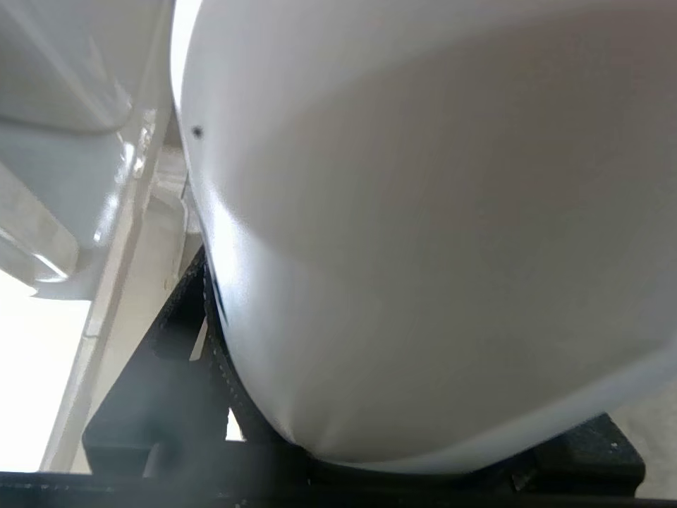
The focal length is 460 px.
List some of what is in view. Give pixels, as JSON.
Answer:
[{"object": "white rounded bottle", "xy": [478, 177]}]

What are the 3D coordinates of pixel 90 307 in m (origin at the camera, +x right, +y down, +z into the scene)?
(-0.132, 0.028, 0.229)

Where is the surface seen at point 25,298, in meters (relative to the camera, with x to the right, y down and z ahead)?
(-0.157, 0.022, 0.212)

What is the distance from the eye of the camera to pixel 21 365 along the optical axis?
0.209m

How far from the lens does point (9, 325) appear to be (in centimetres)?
21.0

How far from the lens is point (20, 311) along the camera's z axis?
21.2cm

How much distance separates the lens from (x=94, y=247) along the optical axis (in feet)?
0.756

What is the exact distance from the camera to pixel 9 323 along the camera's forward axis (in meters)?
0.210

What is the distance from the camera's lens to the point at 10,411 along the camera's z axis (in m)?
0.205

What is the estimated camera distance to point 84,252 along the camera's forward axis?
0.742ft

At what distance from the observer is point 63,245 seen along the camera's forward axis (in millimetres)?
193
